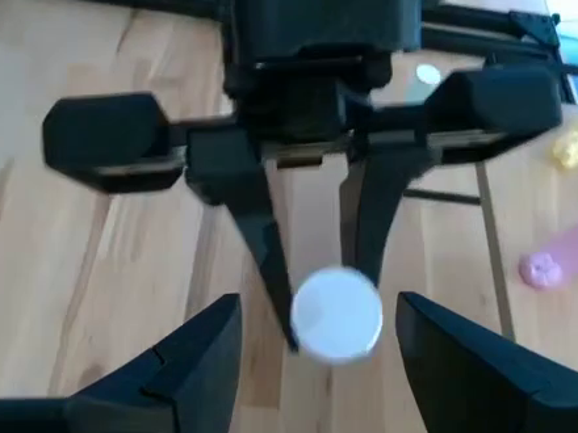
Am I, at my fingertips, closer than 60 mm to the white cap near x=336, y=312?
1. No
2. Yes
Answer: 2.
